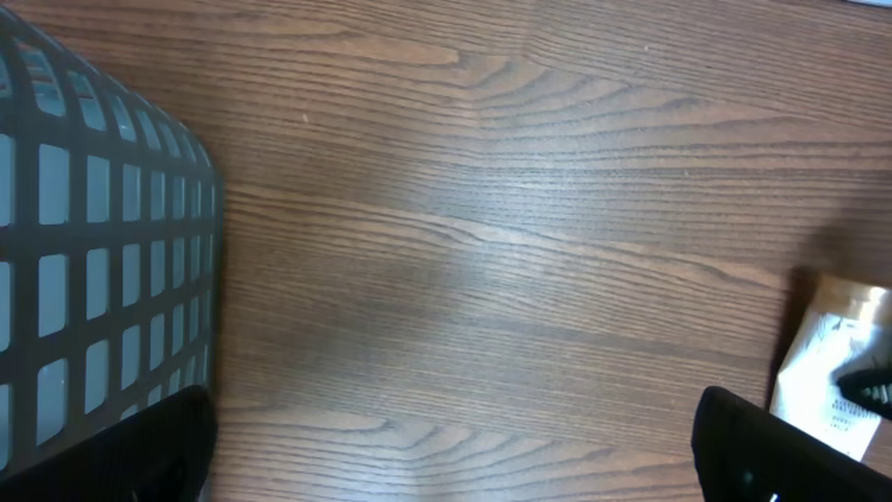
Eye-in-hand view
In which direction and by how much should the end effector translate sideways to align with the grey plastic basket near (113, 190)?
5.2 inches to the left

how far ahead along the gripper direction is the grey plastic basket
approx. 3.9 inches

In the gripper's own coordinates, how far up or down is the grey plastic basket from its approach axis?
0.6 inches up

